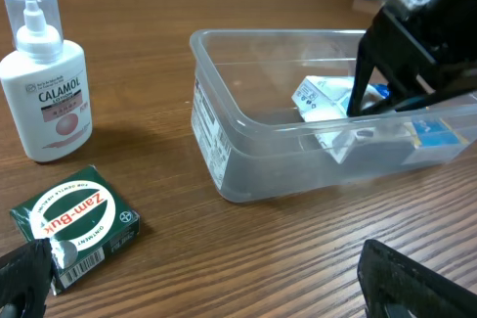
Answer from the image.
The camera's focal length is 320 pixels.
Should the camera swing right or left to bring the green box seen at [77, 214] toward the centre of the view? Left.
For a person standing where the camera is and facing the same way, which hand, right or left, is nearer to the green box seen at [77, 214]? Left.
